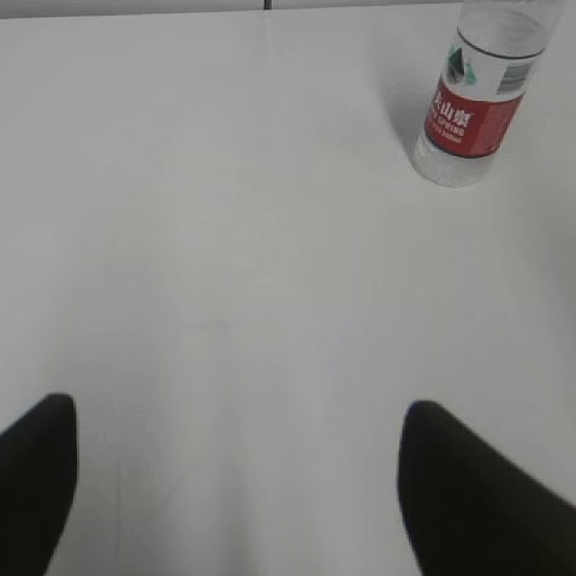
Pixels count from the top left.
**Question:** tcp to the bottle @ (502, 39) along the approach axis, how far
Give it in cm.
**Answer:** 30.0

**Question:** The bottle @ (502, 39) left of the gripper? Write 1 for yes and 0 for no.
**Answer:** 0

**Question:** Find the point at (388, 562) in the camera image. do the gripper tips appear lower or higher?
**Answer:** higher

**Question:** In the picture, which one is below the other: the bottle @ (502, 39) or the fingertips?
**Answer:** the fingertips

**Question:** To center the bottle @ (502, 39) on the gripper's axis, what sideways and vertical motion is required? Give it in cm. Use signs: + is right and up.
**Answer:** 16.2, 7.9

